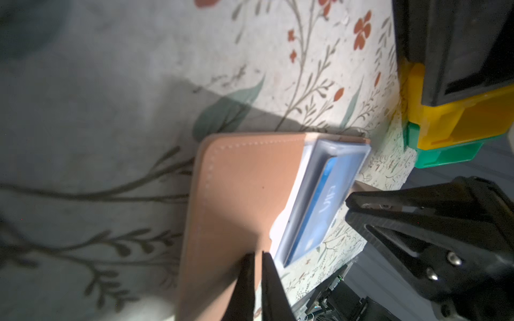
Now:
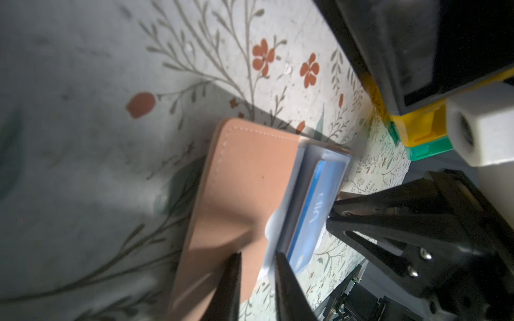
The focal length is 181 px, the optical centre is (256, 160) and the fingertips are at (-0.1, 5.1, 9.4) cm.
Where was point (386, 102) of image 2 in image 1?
[423, 88]
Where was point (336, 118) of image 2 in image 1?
[368, 98]
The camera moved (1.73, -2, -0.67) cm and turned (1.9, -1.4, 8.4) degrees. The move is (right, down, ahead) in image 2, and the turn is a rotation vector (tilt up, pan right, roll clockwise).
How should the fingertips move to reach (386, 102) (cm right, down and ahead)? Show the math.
In image 1: (423, 88)
Lens distortion: small
With the camera's turn undone = (423, 88) rotated by (-1.9, 1.4, -8.4) degrees = (417, 69)
Parallax in y = 69 - 102 = -33 px
Pixels from centre = 69 - 160 = -91 px
Depth = (focal length × move down - pixels from centre × move ahead) / parallax = (181 × (-2) - (-91) × (-0.67)) / (-33) = (-362 - 60.97) / (-33) = -422.97 / (-33) = 12.8 cm
Right of the camera ≈ 9.2 cm
Down from the camera ≈ -3.9 cm
From the fingertips = (right, down, depth) - fingertips = (9.2, -3.9, 12.8) - (-0.1, 5.1, 9.4) = (9.3, -9.0, 3.4) cm
Is that point where the fingertips would close? no
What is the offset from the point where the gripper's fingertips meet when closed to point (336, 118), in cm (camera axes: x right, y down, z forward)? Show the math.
In image 1: (368, 98)
Lens distortion: small
With the camera's turn undone = (368, 98) rotated by (-1.9, 1.4, -8.4) degrees = (363, 88)
Parallax in y = 88 - 118 = -30 px
Pixels from centre = 88 - 160 = -72 px
Depth = (focal length × move down - pixels from centre × move ahead) / parallax = (181 × (-2) - (-72) × (-0.67)) / (-30) = (-362 - 48.24) / (-30) = -410.24 / (-30) = 13.7 cm
Right of the camera ≈ 6.1 cm
Down from the camera ≈ -3.0 cm
From the fingertips = (right, down, depth) - fingertips = (6.1, -3.0, 13.7) - (-0.1, 5.1, 9.4) = (6.2, -8.1, 4.3) cm
Is that point where the fingertips would close? no
